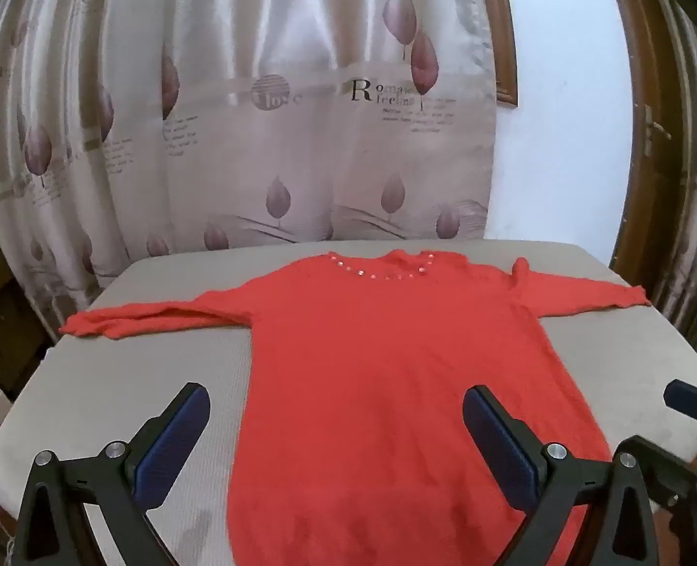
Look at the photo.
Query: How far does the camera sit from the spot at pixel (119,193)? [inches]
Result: 19.6 in
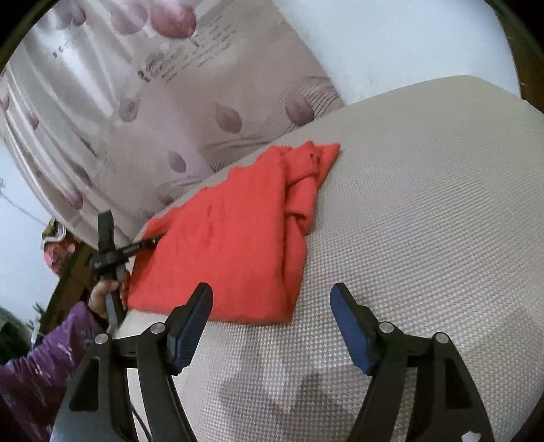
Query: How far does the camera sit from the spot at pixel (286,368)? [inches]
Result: 4.7 in
